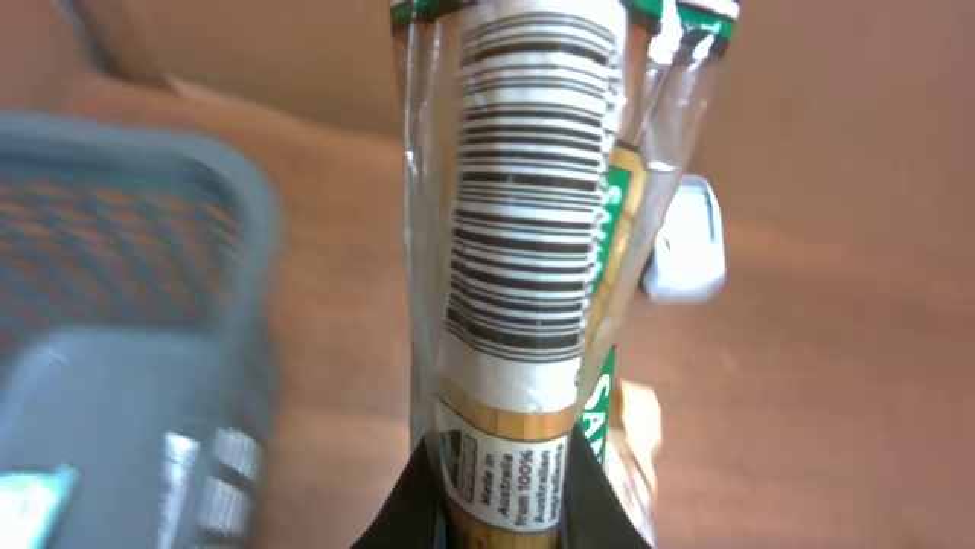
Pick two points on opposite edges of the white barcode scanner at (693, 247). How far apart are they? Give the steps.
True size ≈ 14.3 cm
Endpoints: (675, 303), (712, 194)
Size in the image = √((712 - 675)² + (303 - 194)²) = 115 px
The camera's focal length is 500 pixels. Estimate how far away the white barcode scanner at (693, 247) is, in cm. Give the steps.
Depth = focal length × true size / size in the image = 500 × 14.3 / 115 = 62.2 cm
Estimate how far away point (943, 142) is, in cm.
56.7
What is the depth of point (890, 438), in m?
0.606
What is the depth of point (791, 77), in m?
0.525
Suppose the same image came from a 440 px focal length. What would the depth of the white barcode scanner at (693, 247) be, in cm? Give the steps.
Depth = focal length × true size / size in the image = 440 × 14.3 / 115 = 54.7 cm
